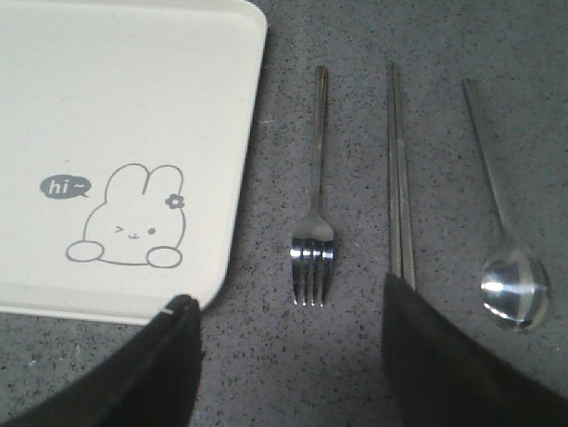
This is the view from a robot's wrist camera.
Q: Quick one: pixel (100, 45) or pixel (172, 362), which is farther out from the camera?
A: pixel (100, 45)
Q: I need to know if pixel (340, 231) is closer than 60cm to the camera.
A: yes
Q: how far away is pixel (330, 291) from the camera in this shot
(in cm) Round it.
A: 26cm
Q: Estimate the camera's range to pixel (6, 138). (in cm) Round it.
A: 31cm
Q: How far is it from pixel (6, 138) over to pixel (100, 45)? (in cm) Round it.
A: 10cm
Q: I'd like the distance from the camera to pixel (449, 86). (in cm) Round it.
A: 33cm
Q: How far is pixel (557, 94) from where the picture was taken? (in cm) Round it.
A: 33cm
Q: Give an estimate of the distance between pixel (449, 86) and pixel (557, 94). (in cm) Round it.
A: 8cm
